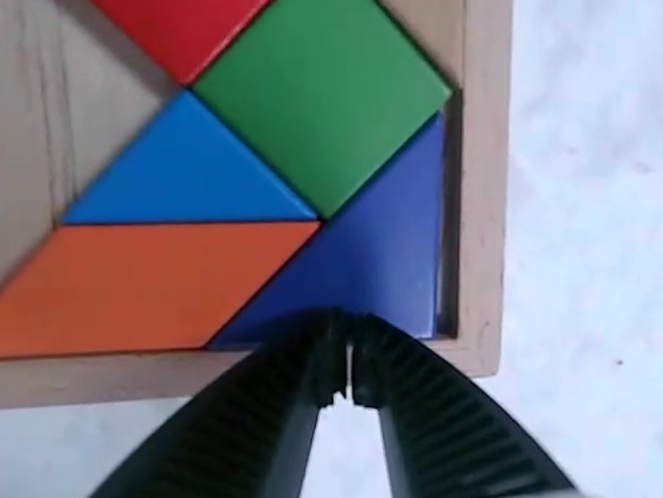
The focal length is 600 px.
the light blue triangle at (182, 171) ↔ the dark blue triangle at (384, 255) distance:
4 cm
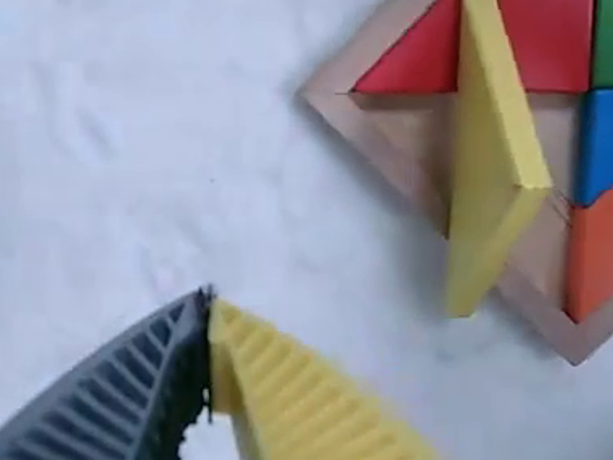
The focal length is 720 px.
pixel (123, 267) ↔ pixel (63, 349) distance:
3 cm
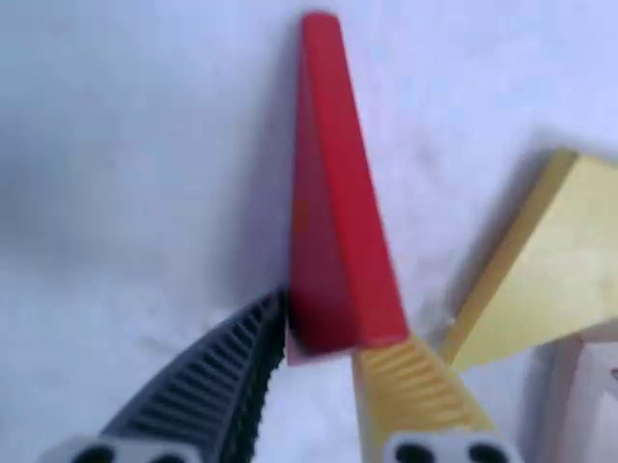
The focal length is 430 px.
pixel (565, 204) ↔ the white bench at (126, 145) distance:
10 cm
